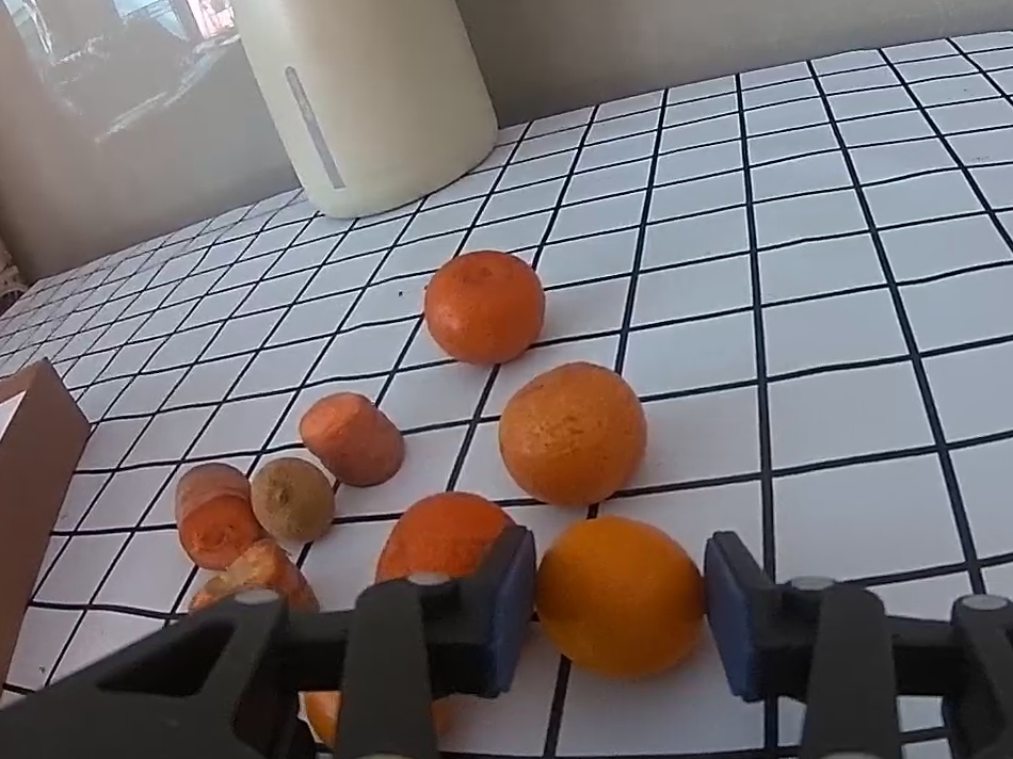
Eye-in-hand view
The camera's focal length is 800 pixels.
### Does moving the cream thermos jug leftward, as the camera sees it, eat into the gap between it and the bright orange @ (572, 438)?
no

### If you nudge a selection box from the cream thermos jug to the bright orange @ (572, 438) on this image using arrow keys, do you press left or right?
right

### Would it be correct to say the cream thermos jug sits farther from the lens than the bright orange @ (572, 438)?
yes

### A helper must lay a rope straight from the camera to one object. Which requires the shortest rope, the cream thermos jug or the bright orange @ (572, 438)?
the bright orange

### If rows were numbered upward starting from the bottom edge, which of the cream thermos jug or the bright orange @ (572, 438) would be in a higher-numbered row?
the cream thermos jug

